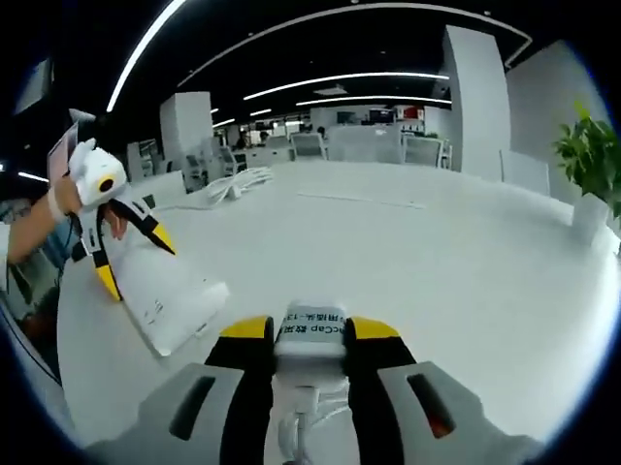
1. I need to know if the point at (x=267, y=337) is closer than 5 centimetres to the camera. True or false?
false
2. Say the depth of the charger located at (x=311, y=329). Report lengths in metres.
approx. 0.09 metres
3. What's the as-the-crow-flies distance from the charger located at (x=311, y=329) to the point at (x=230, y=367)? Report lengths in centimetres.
approx. 4 centimetres
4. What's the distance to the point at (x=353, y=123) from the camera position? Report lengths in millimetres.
approx. 4706 millimetres
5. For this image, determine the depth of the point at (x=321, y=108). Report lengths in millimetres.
approx. 4729 millimetres
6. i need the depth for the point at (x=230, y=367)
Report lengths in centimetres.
approx. 6 centimetres
